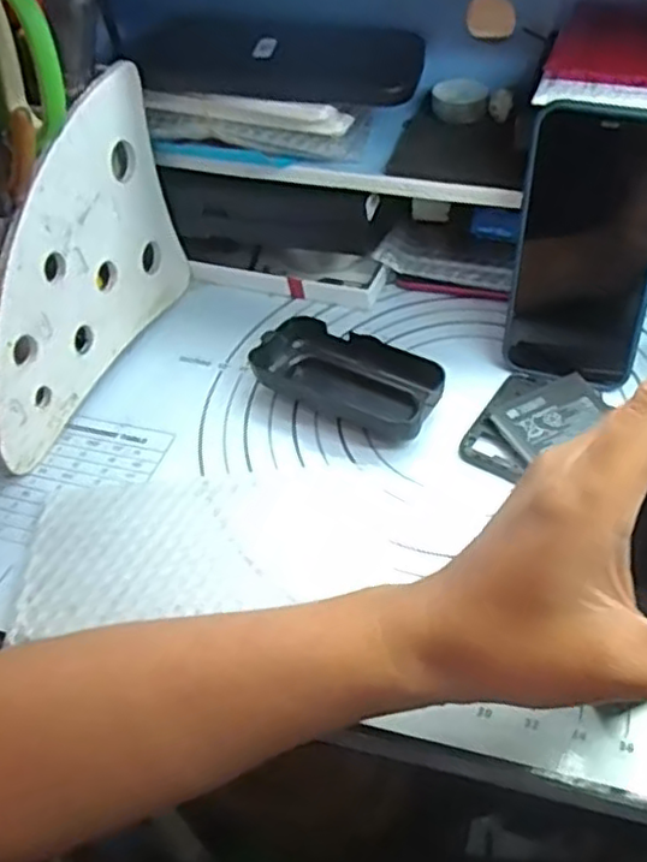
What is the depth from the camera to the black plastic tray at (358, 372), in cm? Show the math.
Opposite edges: (259, 341), (431, 412)
Real size across the line of sight ≈ 10.7 cm
Size in pixels = √((431 - 259)² + (412 - 341)²) = 186 px
Focal length ≈ 770 px
Depth = focal length × real size / size in pixels = 770 × 10.7 / 186 = 44.3 cm
